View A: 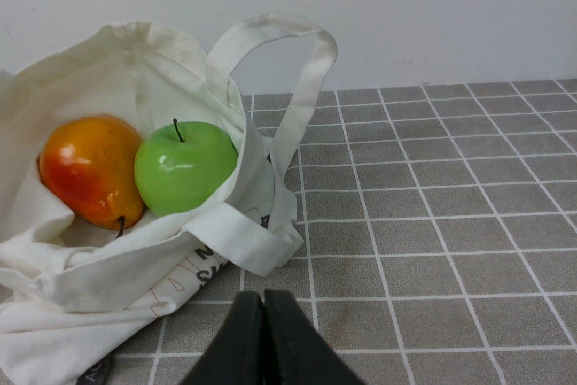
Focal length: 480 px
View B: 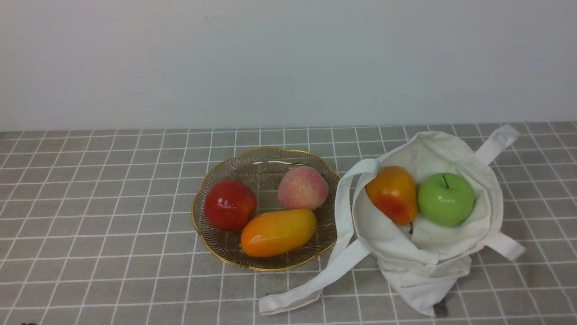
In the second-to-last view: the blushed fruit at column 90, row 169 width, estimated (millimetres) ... 87
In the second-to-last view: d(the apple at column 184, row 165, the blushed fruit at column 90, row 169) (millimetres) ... 71
